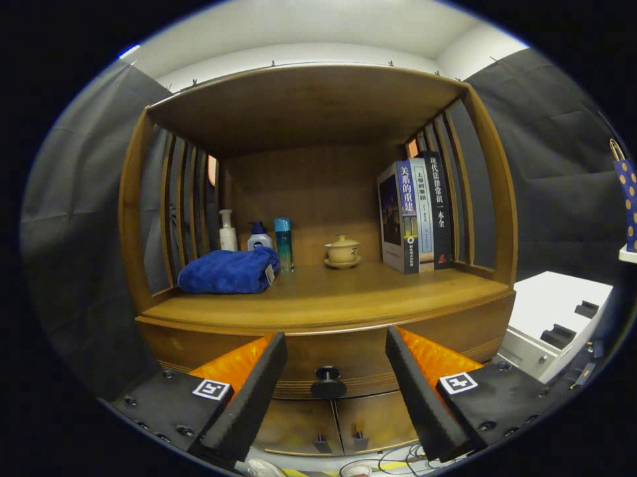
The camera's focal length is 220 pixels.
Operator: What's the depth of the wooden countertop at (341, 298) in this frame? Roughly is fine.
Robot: Roughly 29 centimetres
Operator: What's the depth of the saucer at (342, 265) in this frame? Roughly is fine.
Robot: Roughly 48 centimetres
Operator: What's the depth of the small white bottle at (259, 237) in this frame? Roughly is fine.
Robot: Roughly 52 centimetres
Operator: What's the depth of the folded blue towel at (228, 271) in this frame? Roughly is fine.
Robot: Roughly 34 centimetres
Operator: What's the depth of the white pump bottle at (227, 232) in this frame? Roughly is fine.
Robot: Roughly 52 centimetres
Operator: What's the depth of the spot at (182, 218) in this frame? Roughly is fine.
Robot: Roughly 37 centimetres
